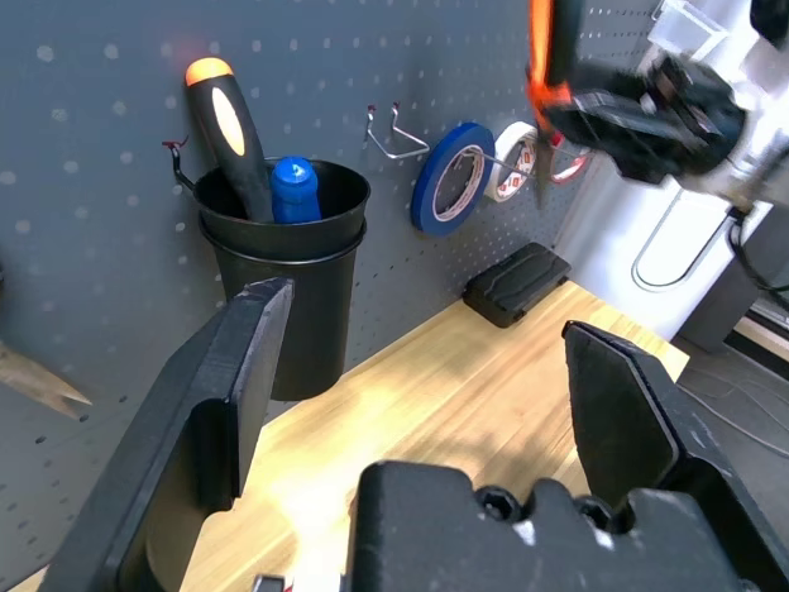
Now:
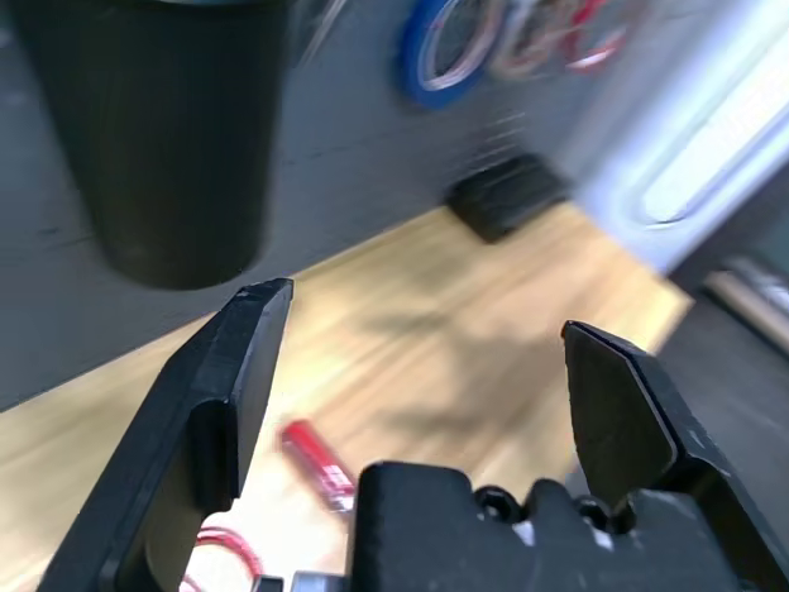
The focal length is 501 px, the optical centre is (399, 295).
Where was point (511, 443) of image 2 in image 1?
hidden
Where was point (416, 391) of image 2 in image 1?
[455, 460]
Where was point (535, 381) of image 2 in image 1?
[554, 441]
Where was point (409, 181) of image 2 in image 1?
[429, 287]
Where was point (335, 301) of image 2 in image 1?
[381, 392]
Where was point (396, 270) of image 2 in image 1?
[427, 359]
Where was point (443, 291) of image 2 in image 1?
[468, 373]
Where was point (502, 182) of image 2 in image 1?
[508, 274]
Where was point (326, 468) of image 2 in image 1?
hidden
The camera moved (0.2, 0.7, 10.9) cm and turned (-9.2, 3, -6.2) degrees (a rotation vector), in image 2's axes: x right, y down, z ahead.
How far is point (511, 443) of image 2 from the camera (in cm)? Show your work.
In image 1: hidden, so can't triangulate
Estimated depth ≈ 39.8 cm
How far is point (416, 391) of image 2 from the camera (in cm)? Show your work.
In image 1: (455, 460)
Lens distortion: small
Without the rotation = (455, 460) rotated by (9.2, -3, 6.2) degrees = (414, 378)
Shift in y = 378 - 391 = -13 px
Pixels from centre = 378 - 295 = 83 px
Depth = (focal length · move down - pixels from centre · move ahead) / shift = (501 · 0.7 - 83 · 10.9) / (-13) = (350.7 - 904.7) / (-13) = -554 / (-13) = 42.6 cm
